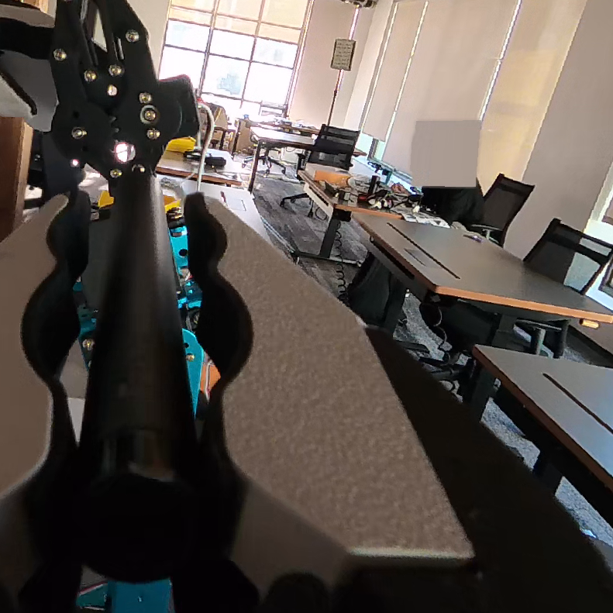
Tell me how far into the scene the surface at (535,607) sits, measured from the camera.
A: 7 cm B: 12 cm
A
What distance separates the surface at (586,208) from the camera?
A: 366 cm B: 529 cm
B
From the camera's point of view, is the surface at (63,91) or the surface at (23,9) farther away?
A: the surface at (63,91) B: the surface at (23,9)
B
farther from camera: the surface at (204,535) or the surface at (120,289)?
A: the surface at (204,535) B: the surface at (120,289)
B
Next, the distance between the surface at (23,9) and the surface at (63,91).
A: 12 cm B: 6 cm
A
